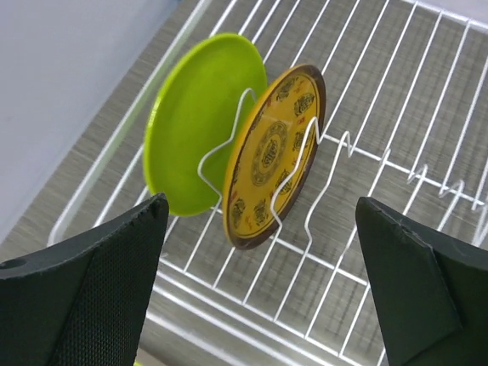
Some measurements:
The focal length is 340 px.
Q: Along the approach axis only, how far from the fingertips to the yellow patterned plate located at (269, 142) (centimetres)?
A: approximately 9.5 cm
Q: Estimate the left/right move needed to align the gripper with the rack located at (473, 196). Answer in centimetres.
A: right: 19.9 cm
Q: How far forward, along the gripper's axis, is the lime green plate located at (193, 112) from the tips of the jaws (centimetres)?
A: approximately 10.9 cm
Q: What distance along the pointing axis separates the jaws from the rack located at (473, 196) (centimetres)?
A: approximately 9.9 cm
Q: Say whether the lime green plate located at (193, 112) is left of the gripper. (yes/no)
A: yes
